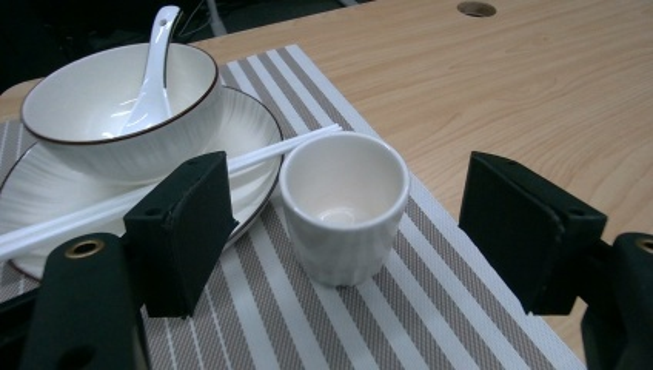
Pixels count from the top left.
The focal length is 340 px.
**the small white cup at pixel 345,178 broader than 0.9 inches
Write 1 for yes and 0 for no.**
1

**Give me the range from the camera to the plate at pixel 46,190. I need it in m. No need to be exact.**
0.23

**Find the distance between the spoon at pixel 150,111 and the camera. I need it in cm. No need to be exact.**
24

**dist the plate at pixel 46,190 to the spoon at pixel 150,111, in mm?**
89

